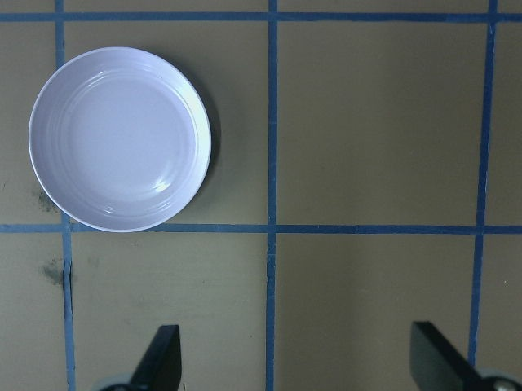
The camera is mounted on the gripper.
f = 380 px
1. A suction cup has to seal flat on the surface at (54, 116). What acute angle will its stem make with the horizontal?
53°
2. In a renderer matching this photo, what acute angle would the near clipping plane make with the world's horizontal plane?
5°
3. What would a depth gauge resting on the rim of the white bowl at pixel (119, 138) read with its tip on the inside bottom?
2.3 centimetres
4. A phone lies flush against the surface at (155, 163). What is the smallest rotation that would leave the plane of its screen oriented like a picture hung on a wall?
90°
